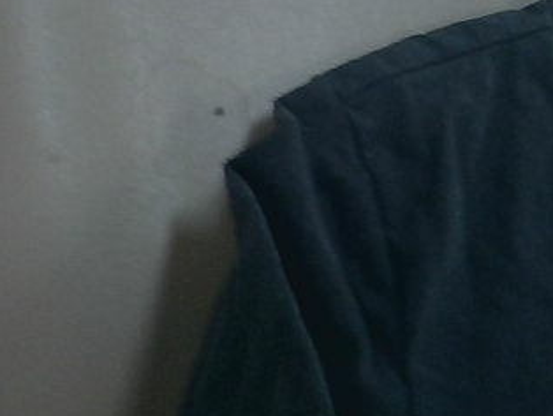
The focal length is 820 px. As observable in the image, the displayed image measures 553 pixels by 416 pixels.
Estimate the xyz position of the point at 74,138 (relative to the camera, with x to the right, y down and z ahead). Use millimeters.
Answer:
(-66, -23, 268)

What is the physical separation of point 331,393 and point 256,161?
0.268 ft

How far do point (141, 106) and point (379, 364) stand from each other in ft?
0.39

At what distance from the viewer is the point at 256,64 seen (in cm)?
30.5

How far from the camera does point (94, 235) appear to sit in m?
0.26

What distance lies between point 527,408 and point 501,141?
104mm

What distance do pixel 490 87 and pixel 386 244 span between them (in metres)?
0.09

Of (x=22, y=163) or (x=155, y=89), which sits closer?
(x=22, y=163)

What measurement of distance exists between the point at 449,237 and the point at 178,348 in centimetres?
11.2

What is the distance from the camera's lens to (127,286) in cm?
26.0

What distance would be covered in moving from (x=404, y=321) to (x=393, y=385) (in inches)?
0.90

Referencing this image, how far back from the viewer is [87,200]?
264 millimetres

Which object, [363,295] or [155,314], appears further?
[363,295]

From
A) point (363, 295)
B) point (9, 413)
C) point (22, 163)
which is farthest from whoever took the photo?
point (363, 295)

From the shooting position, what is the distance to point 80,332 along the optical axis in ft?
0.82

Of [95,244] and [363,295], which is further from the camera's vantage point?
[363,295]

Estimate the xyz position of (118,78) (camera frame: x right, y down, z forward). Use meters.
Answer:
(-0.054, -0.045, 0.281)

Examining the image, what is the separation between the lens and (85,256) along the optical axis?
0.845ft

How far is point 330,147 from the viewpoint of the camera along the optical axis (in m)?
0.30

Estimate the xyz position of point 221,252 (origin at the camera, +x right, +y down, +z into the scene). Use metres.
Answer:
(-0.019, 0.015, 0.275)

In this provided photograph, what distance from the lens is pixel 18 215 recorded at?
25.4cm

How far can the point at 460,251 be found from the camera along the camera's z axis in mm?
307

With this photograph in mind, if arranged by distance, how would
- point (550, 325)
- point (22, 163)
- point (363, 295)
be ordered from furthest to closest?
point (550, 325) > point (363, 295) > point (22, 163)
